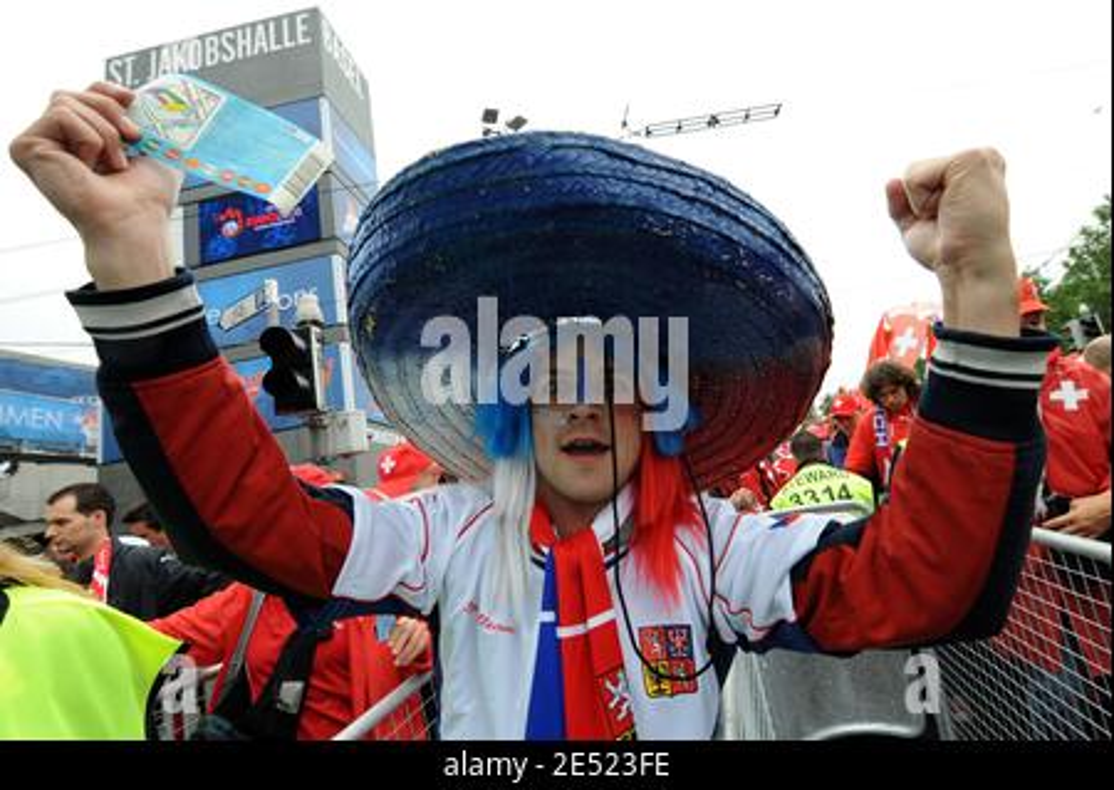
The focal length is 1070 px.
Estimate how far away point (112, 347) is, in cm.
112.8
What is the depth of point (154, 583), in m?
2.943
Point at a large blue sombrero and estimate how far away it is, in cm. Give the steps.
Pixel: (587, 266)
Edge pixels: (355, 241), (830, 320)
Size in pixels = sqrt((830 - 355)**2 + (320 - 241)**2) = 482 px
Physical size ~ 58.5 cm
Depth = focal length * physical size / size in pixels = 1070 * 58.5 / 482 = 129.9 cm
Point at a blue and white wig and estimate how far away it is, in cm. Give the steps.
Pixel: (523, 466)
Edge pixels: (486, 603), (580, 320)
Size in pixels = sqrt((580 - 486)**2 + (603 - 320)**2) = 298 px
Physical size ~ 38.9 cm
Depth = focal length * physical size / size in pixels = 1070 * 38.9 / 298 = 139.7 cm
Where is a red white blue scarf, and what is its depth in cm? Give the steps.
Pixel: (578, 645)
Edge pixels: (540, 508), (585, 739)
Size in pixels = sqrt((585 - 540)**2 + (739 - 508)**2) = 235 px
Physical size ~ 27.6 cm
Depth = focal length * physical size / size in pixels = 1070 * 27.6 / 235 = 125.7 cm
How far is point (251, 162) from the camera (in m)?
1.165
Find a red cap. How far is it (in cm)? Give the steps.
Pixel: (399, 469)
Edge pixels: (375, 494), (419, 451)
Size in pixels = sqrt((419 - 375)**2 + (494 - 451)**2) = 62 px
Physical size ~ 16.8 cm
Depth = focal length * physical size / size in pixels = 1070 * 16.8 / 62 = 289.9 cm
